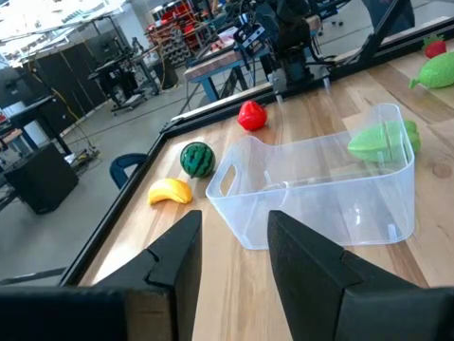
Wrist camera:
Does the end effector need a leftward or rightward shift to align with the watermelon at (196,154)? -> left
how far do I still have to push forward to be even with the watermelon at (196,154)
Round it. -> roughly 0.41 metres
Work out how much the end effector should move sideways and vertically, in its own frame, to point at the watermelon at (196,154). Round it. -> left: 0.04 metres, then down: 0.09 metres
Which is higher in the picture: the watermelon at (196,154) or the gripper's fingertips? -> the watermelon at (196,154)
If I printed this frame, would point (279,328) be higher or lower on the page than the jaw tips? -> lower
